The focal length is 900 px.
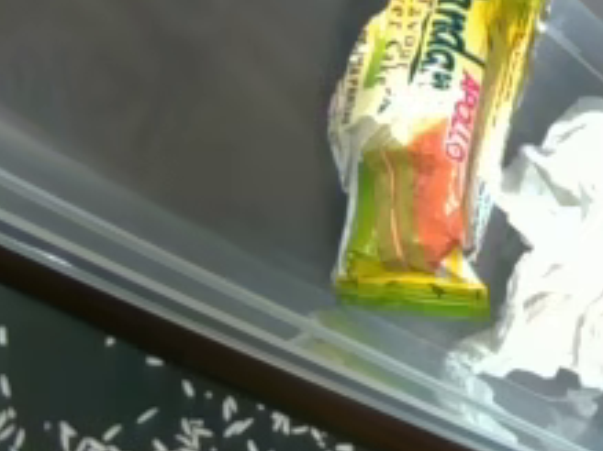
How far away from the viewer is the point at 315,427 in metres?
0.310

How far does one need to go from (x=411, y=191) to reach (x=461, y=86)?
0.037m

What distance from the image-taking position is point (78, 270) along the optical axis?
261 millimetres

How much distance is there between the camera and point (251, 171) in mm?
283

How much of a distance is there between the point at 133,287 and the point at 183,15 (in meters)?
0.081

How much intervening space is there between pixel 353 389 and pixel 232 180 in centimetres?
7.8

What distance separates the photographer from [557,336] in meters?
0.308

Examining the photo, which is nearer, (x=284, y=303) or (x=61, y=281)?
(x=61, y=281)

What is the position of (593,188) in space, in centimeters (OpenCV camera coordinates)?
(9.8, -1.3, 29.2)

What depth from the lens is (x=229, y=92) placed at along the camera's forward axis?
275 mm

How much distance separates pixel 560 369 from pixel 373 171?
0.389 ft

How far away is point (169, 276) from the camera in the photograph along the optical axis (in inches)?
10.75

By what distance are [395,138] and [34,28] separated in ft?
0.344

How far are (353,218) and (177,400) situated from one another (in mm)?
81

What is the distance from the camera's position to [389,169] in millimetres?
280

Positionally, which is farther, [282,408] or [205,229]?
[282,408]

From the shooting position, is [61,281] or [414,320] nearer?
[61,281]

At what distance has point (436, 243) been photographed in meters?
0.284

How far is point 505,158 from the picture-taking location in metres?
0.303

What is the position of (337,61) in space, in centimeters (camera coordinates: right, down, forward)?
(1.2, -5.1, 28.6)

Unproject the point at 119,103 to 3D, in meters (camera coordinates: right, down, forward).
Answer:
(-0.050, -0.034, 0.264)
